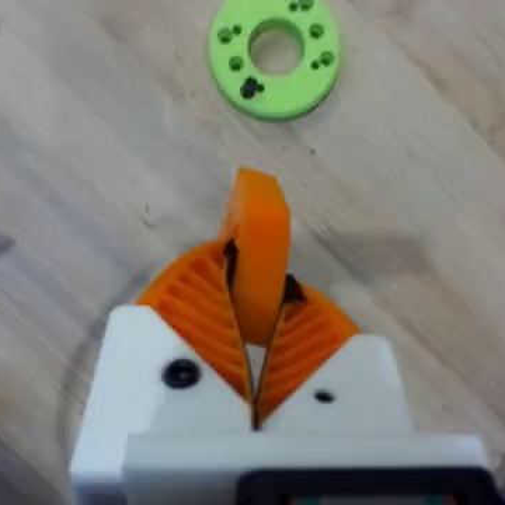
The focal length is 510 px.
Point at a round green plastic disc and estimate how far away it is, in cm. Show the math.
Position in the image: (275, 97)
Edge pixels: (209, 59), (340, 59)
Apparent size = 340 - 209 = 131 px
Actual size ~ 8.5 cm
Distance from the camera = focal length * actual size / apparent size = 510 * 8.5 / 131 = 33.1 cm
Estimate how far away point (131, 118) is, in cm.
35.1
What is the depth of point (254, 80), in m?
0.332
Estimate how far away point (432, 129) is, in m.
0.363
